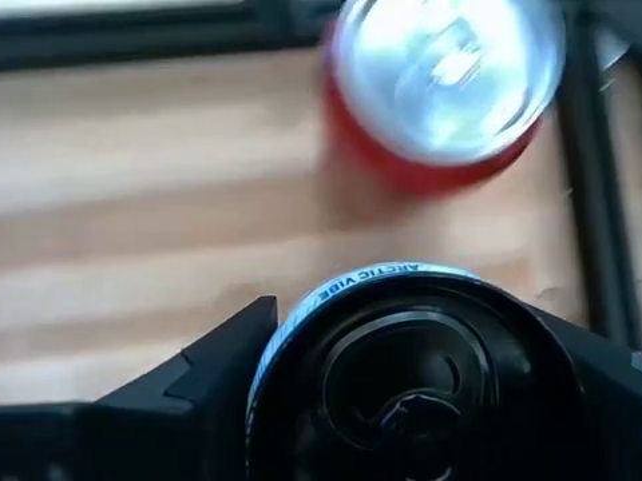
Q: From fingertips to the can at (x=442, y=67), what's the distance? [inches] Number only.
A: 2.4
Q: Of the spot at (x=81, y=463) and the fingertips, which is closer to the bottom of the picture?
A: the spot at (x=81, y=463)
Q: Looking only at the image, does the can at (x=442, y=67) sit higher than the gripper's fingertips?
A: yes
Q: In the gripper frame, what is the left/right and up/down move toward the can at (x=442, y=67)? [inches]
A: right by 0.4, up by 2.3
